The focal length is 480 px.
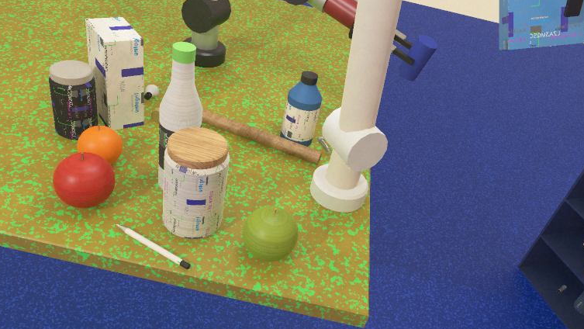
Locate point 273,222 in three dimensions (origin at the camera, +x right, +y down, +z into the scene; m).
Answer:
(-0.025, 0.076, 0.632)

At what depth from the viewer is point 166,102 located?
66.5 centimetres

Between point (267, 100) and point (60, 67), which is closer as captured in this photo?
point (60, 67)

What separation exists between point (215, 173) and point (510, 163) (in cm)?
245.6

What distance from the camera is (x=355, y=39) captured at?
2.068 feet

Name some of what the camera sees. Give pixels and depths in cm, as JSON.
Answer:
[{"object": "pen", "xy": [155, 247], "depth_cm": 64.4}, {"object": "box", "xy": [547, 20], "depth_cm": 76.4}, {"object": "bulb", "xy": [151, 91], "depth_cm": 93.9}, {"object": "bottle", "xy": [302, 110], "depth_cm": 86.2}]

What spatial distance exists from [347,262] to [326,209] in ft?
0.38

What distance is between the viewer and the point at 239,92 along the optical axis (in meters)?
1.04

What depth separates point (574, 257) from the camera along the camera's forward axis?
1.80 m

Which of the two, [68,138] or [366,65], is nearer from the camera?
[366,65]

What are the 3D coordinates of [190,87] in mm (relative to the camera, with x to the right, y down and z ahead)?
(-139, -106, 659)

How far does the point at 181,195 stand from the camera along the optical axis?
0.63 metres

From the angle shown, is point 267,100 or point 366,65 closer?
point 366,65

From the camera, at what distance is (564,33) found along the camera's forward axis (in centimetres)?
76.4

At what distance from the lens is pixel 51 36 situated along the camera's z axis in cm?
108.8

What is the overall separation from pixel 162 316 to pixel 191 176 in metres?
1.06

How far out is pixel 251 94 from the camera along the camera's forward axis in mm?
1045

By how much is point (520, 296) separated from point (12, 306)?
1790 millimetres
